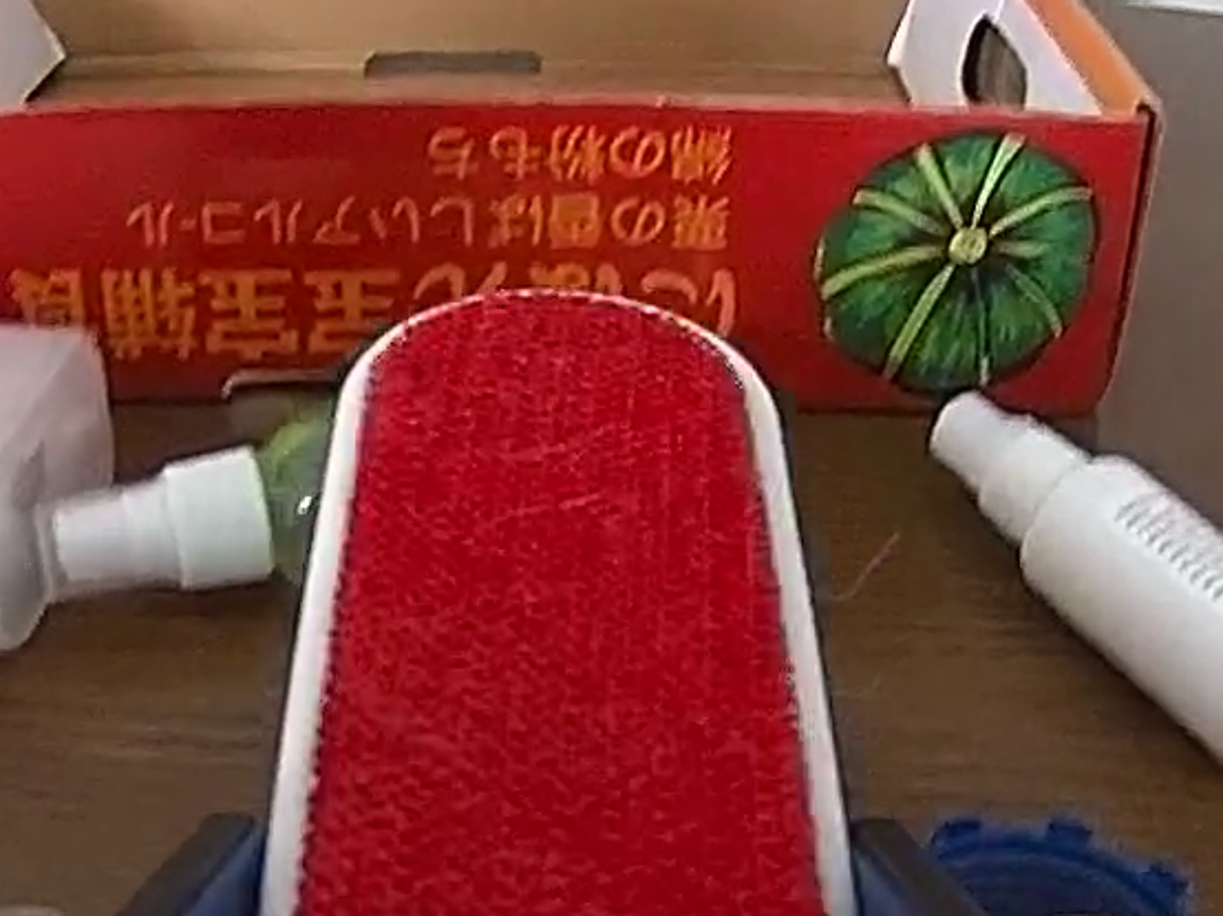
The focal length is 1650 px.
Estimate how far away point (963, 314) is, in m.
0.334
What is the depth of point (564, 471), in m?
0.168
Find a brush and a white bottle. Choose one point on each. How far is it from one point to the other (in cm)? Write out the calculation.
Brush: at (564, 751), depth ≈ 13.7 cm
White bottle: at (1149, 586), depth ≈ 26.0 cm
Gap across the image ≈ 9.7 cm
Depth gap = 26.0 - 13.7 = 12.3 cm
Distance = √(gap across the image² + depth gap²) = √(9.7² + 12.3²) = 15.7 cm
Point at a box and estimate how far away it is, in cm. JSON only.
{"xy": [398, 243], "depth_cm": 32.9}
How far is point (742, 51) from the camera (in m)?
0.533
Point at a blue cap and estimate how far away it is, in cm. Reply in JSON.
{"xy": [1060, 861], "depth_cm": 21.3}
